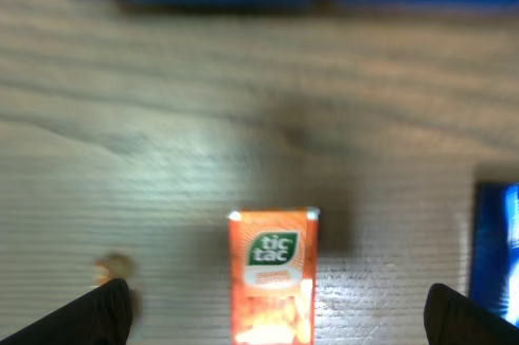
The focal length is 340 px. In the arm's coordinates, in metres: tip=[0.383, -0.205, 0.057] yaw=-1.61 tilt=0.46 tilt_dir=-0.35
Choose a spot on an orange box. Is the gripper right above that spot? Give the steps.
Orange box: pixel (272, 235)
Going straight down, the gripper lands at: (261, 258)
Gap right in the image ~ 0.005 m
Gap up in the image ~ 0.009 m
Image right, in the arm's axes = (cos(yaw), sin(yaw)) = (cos(-1.61), sin(-1.61)) = (-0.039, -0.999)
Image up, in the arm's axes = (-sin(yaw), cos(yaw)) = (0.999, -0.039)
Move = gap right * image right + gap up * image up = 0.005 * (-0.039, -0.999) + 0.009 * (0.999, -0.039) = (0.009, -0.005) m
Target = tip + move = (0.383, -0.205) + (0.009, -0.005) = (0.392, -0.210) m
Length of the move = sqrt(0.009**2 + (-0.005)**2) = 0.010 m
Lined up (within 0.02 m)? 0.010 < 0.02, so yes
